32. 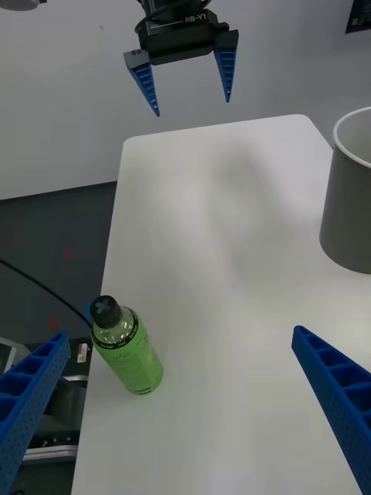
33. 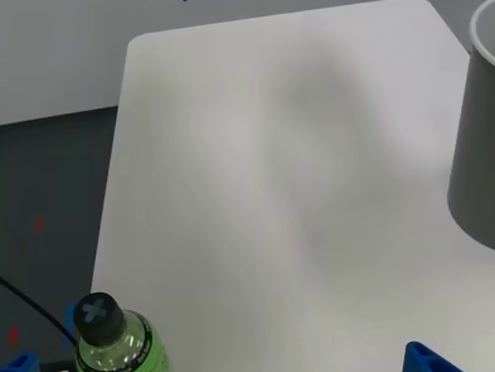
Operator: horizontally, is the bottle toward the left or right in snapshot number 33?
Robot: left
